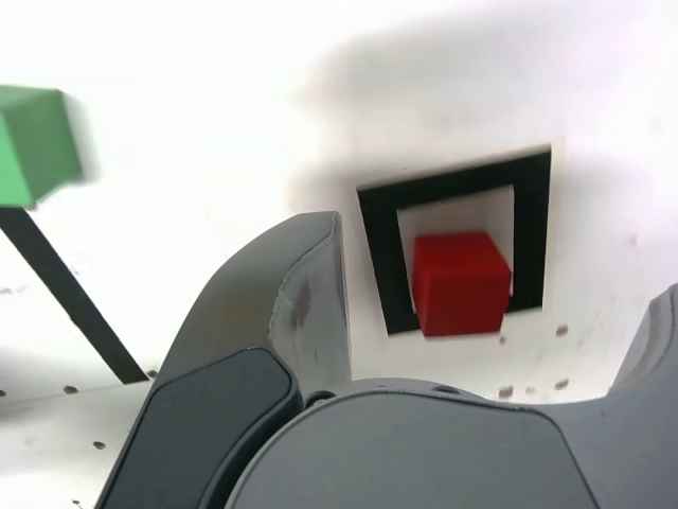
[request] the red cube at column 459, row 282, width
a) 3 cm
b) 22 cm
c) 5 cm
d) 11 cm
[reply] c
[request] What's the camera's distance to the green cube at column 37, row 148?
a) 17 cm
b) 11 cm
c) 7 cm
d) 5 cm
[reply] a
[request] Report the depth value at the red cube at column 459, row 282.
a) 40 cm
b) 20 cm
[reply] b
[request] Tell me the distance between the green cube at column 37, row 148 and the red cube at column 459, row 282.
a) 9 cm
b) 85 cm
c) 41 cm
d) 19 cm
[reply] d
